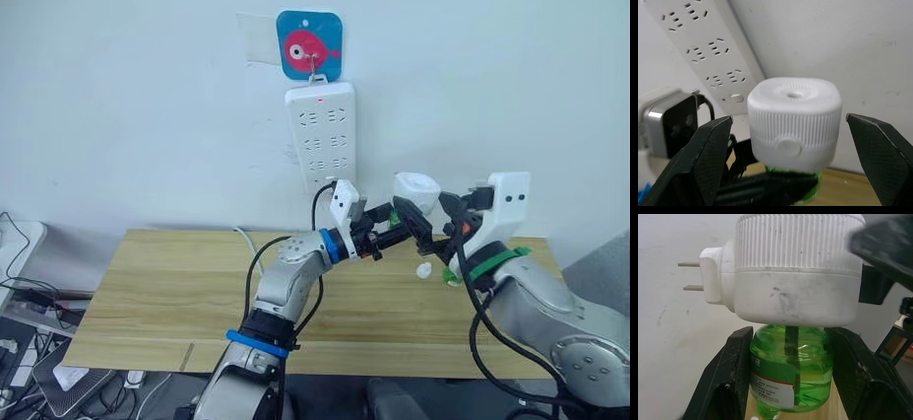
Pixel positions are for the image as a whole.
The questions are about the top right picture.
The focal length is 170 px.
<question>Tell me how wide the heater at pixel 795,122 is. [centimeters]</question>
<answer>5 centimetres</answer>
